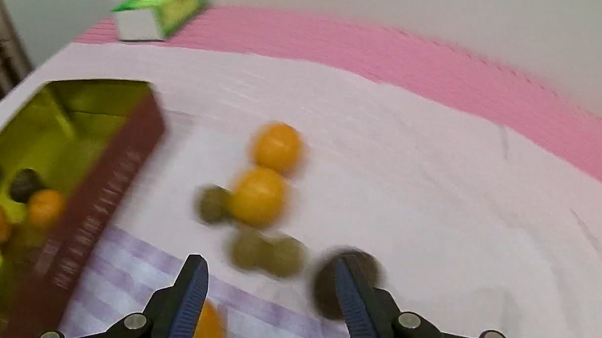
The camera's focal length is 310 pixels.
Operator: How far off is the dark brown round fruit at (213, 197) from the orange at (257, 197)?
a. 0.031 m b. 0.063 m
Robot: a. 0.031 m
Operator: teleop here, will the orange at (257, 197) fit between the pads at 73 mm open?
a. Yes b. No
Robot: a. Yes
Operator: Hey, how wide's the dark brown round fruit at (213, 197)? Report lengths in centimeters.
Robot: 2.1 cm
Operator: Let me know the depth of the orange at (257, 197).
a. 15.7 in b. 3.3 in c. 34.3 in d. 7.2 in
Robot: d. 7.2 in
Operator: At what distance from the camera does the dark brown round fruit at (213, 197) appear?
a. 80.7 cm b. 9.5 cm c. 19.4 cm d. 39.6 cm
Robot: c. 19.4 cm
